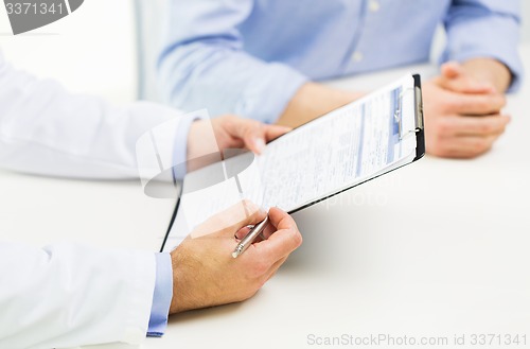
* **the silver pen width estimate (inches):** 0.3
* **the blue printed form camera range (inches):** 39.3
